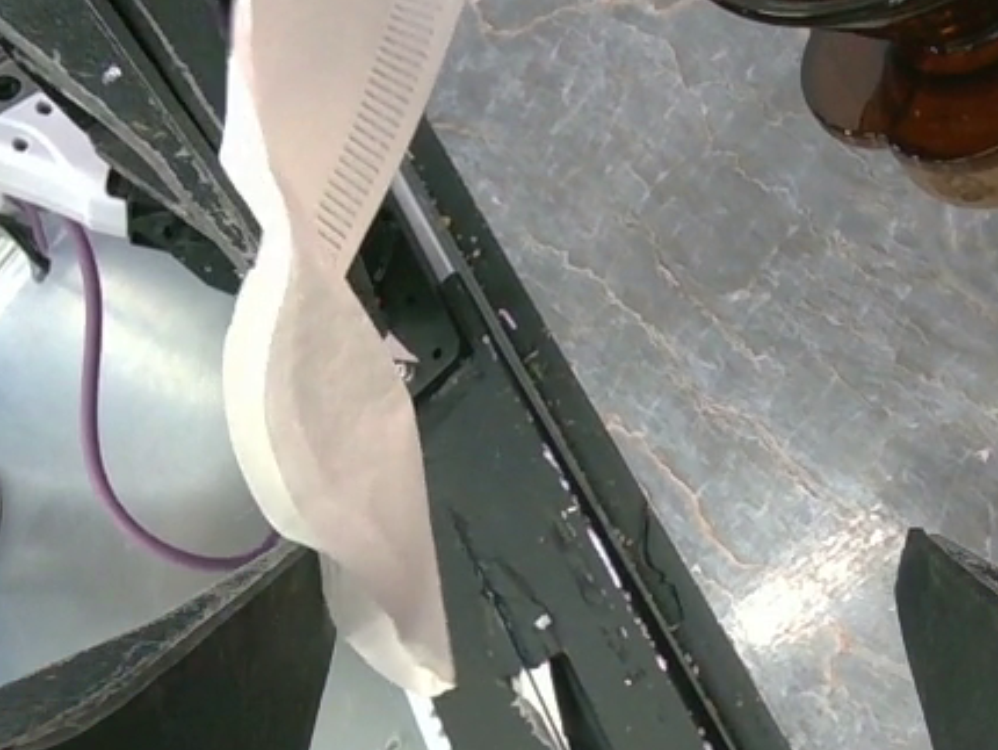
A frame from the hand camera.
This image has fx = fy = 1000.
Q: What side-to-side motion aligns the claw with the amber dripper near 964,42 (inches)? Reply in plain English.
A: The left-right offset of the amber dripper near 964,42 with respect to the end effector is 3.5 inches right.
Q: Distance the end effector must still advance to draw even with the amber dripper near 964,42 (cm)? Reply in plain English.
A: Moving straight along its axis, the tool tip reaches the level of the amber dripper near 964,42 after 15.7 centimetres.
